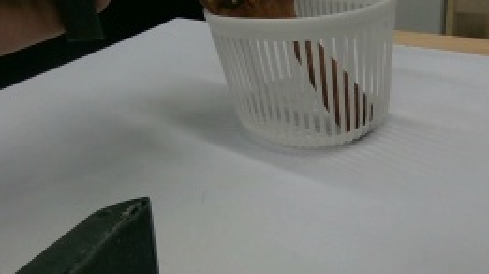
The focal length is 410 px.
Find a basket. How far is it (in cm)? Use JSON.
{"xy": [306, 64], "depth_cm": 25.2}
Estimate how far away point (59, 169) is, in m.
0.33
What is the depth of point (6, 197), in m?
0.31
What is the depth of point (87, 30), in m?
0.28
